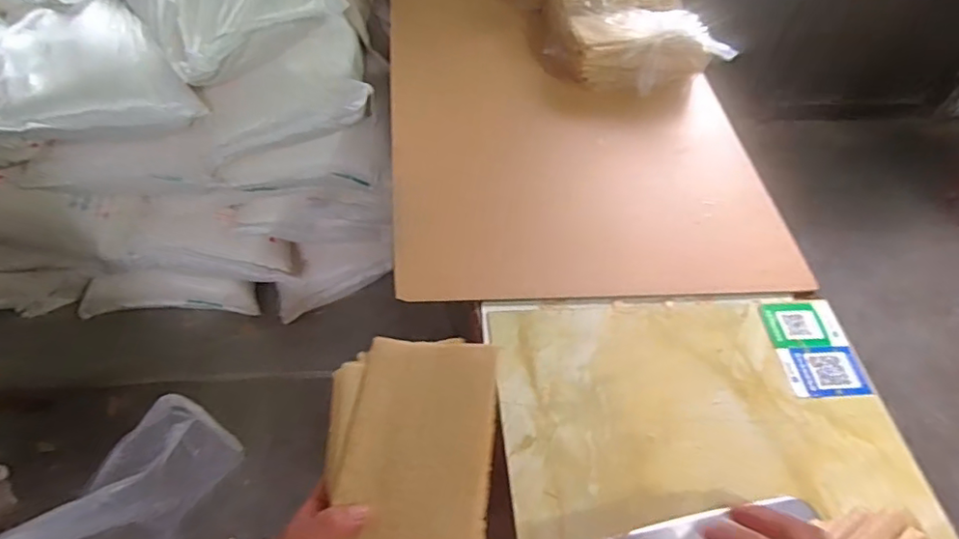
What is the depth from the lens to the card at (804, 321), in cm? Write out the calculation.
Edge pixels: (764, 326), (839, 324)
Physical size across the view ~ 12.1 cm
Size in pixels = sqrt((839 - 764)**2 + (326 - 324)**2) = 75 px
Focal length ~ 570 px
Distance = focal length * physical size / size in pixels = 570 * 12.1 / 75 = 92.0 cm
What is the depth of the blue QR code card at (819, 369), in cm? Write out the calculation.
Edge pixels: (777, 350), (873, 392)
Physical size across the view ~ 16.0 cm
Size in pixels = sqrt((873 - 777)**2 + (392 - 350)**2) = 105 px
Distance = focal length * physical size / size in pixels = 570 * 16.0 / 105 = 86.9 cm
